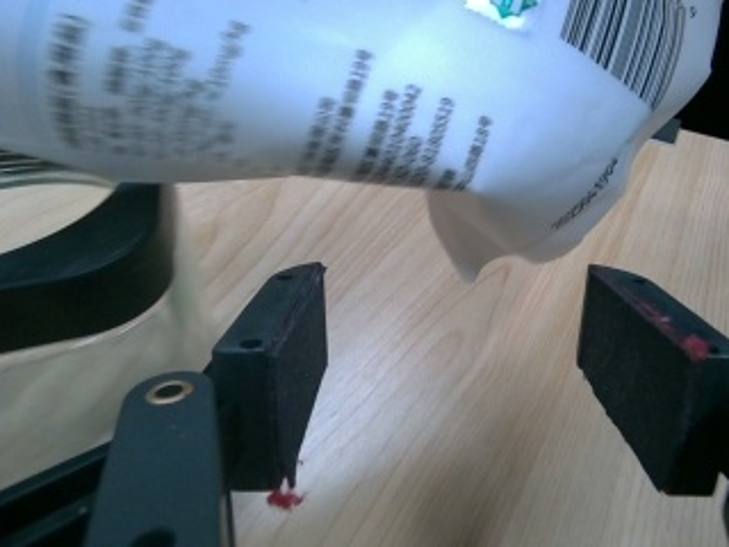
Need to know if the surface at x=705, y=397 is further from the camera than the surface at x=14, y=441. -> No.
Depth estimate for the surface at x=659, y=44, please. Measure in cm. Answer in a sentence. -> The surface at x=659, y=44 sits about 8.5 cm away.
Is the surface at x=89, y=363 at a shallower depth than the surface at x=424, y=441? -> No.
